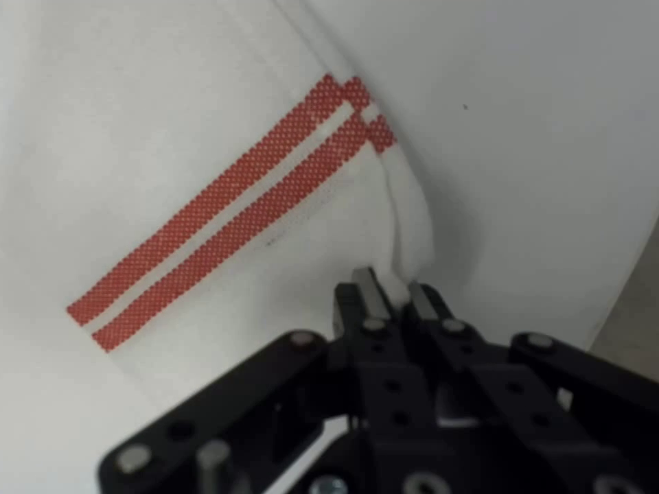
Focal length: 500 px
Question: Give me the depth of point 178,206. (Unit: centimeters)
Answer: approx. 17.1 cm

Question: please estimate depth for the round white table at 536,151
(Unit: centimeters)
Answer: approx. 17.6 cm

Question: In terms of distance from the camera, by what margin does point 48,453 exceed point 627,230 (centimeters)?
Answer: approx. 3.3 cm

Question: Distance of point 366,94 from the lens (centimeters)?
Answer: approx. 16.1 cm

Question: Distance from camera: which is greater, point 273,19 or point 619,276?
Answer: point 619,276

